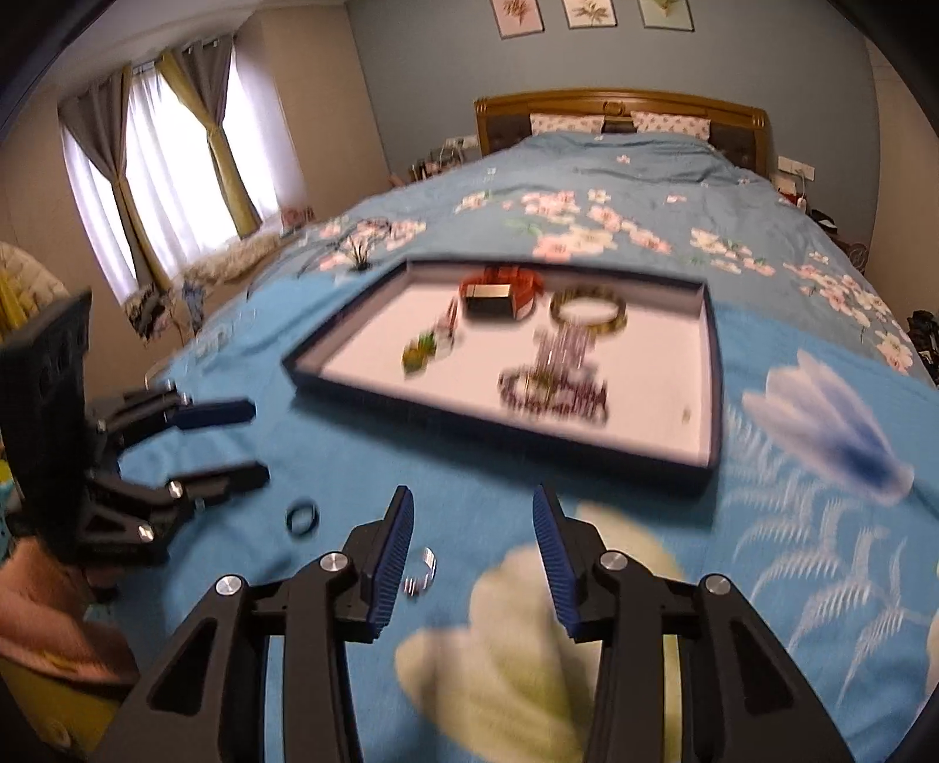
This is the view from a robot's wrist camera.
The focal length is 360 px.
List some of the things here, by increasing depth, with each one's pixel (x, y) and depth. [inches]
silver ring: [416, 586]; 5.9 in
black ring: [305, 505]; 7.6 in
white tray: [661, 374]; 8.5 in
beaded bracelet: [561, 396]; 8.5 in
gold bangle: [558, 299]; 11.3 in
clear plastic hair clip: [216, 336]; 16.2 in
pillow: [540, 123]; 62.3 in
yellow curtain: [246, 218]; 74.7 in

